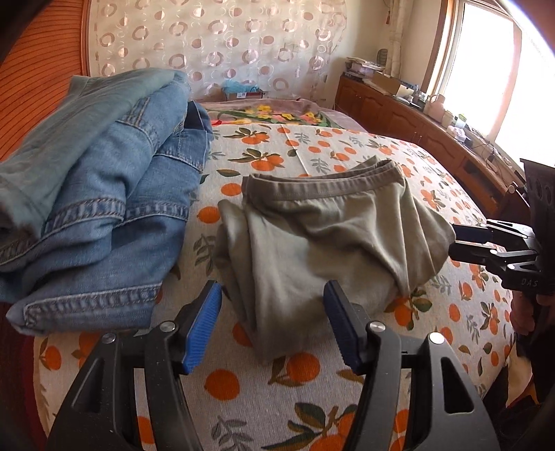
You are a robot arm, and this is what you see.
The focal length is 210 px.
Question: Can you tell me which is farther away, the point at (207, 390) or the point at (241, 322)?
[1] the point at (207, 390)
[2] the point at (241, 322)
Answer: 2

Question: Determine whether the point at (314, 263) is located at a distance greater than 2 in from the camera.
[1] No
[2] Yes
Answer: 2

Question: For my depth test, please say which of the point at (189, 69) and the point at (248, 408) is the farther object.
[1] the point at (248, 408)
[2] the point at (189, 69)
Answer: 2

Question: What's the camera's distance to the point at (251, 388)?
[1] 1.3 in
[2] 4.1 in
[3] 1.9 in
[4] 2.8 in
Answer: 2

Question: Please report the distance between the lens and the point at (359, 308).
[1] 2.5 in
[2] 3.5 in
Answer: 2

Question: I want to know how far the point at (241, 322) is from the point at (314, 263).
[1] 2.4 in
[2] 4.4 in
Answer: 1

